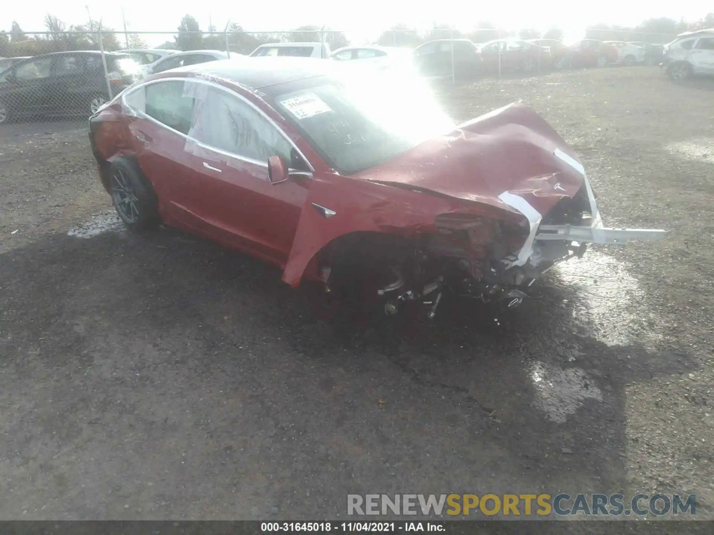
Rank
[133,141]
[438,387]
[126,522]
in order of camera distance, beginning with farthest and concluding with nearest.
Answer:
[133,141]
[438,387]
[126,522]

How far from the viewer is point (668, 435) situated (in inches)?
118

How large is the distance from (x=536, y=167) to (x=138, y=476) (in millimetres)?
3135

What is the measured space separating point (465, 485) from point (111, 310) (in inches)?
123

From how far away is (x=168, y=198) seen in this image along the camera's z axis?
5.14 metres

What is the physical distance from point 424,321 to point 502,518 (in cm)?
171

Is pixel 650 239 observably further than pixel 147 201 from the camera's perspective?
No

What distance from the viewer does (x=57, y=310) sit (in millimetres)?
4496

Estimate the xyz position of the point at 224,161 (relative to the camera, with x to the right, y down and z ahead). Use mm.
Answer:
(-1051, -838, 4422)

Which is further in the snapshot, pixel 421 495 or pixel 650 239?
pixel 650 239

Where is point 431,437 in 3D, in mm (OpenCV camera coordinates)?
(408, 937, 3072)

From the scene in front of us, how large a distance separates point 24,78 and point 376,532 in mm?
13572

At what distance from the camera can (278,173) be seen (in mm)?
3711

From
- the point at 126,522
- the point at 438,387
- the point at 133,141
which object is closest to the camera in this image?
the point at 126,522

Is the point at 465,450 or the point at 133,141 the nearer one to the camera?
the point at 465,450

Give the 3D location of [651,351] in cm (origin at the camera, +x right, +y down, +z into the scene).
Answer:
(194, 56, 368)

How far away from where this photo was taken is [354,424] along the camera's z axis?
319 centimetres

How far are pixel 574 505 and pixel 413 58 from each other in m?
19.3

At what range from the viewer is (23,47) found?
19797 mm

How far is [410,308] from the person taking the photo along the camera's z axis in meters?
4.27

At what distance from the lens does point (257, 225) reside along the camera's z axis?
4301mm

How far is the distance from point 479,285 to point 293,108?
1.94 metres

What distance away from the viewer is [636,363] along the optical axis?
358 centimetres
